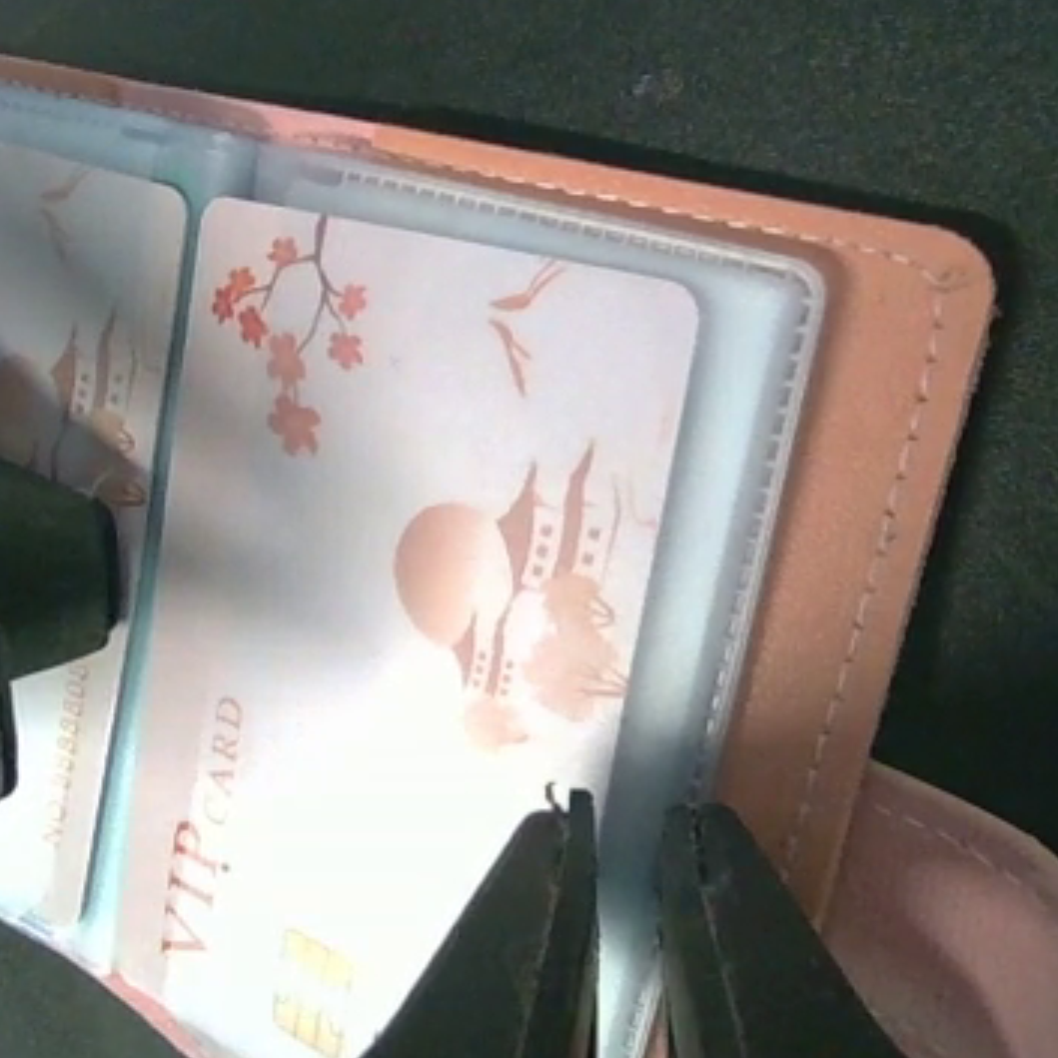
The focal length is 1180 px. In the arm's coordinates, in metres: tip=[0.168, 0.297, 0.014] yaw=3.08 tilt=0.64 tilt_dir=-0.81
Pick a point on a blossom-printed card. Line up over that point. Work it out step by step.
Blossom-printed card: pixel (424, 451)
Spot straight below the gripper: (639, 863)
Error right in the picture ≈ -0.020 m
Error up in the picture ≈ 0.034 m
Picture right, in the arm's axes = (cos(yaw), sin(yaw)) = (cos(3.08), sin(3.08)) = (-0.998, 0.062)
Picture up, in the arm's axes = (-sin(yaw), cos(yaw)) = (-0.062, -0.998)
Move = error right × picture right + error up × picture up = -0.020 × (-0.998, 0.062) + 0.034 × (-0.062, -0.998) = (0.018, -0.035) m
Target = tip + move = (0.168, 0.297) + (0.018, -0.035) = (0.186, 0.262) m
Distance to move = √(0.018² + (-0.035)²) = 0.039 m
Already lined up (within 0.02 m)? 0.039 ≥ 0.02, so no
